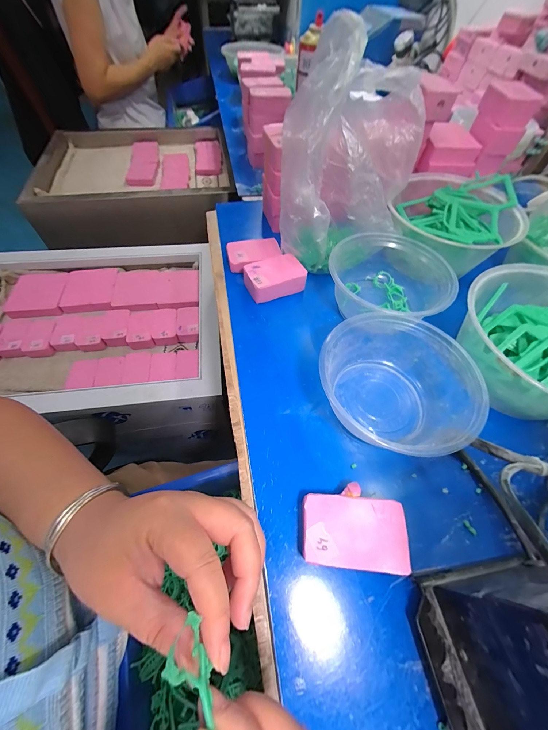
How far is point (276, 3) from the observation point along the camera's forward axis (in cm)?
82.6

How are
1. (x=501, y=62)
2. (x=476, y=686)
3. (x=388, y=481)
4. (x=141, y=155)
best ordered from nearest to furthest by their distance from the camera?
1. (x=476, y=686)
2. (x=388, y=481)
3. (x=501, y=62)
4. (x=141, y=155)

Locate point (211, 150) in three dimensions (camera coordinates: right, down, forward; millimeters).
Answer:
(-192, -658, 840)

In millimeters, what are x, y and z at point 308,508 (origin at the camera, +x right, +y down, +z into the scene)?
(26, 111, 214)

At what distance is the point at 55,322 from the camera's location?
1.760ft

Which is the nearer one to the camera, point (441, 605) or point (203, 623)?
point (203, 623)

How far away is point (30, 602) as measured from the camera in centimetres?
16.7

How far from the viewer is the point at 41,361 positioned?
51.4 centimetres

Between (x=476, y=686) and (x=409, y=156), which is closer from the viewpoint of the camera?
(x=476, y=686)

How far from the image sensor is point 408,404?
0.280 m

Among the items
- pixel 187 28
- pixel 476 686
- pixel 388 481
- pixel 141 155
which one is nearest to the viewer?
pixel 476 686

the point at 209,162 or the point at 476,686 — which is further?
the point at 209,162

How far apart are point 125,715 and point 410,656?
9.32 inches

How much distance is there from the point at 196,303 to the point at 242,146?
37.5 centimetres

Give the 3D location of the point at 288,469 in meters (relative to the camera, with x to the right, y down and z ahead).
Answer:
(0.013, 0.094, 0.248)

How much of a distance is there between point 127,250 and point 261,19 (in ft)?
2.809

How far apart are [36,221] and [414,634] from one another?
976 millimetres

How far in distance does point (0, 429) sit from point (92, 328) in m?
0.342

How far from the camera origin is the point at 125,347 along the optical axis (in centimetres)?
53.6

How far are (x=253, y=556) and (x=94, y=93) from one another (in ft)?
4.700

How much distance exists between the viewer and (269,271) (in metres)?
0.343

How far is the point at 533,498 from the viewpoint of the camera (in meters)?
0.244

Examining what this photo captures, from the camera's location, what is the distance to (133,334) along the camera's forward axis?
0.519m
